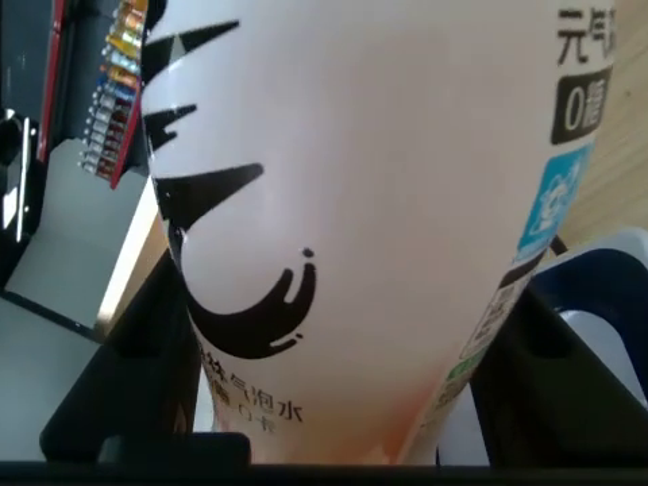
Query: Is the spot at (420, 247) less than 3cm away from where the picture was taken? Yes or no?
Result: No.
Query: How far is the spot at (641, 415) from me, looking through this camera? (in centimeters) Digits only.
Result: 7.2
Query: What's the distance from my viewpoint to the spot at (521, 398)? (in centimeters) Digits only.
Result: 7.9
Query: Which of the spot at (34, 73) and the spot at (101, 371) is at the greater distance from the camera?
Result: spot at (34, 73)
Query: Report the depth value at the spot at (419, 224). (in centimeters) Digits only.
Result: 6.0
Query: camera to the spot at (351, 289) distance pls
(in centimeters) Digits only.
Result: 6.4
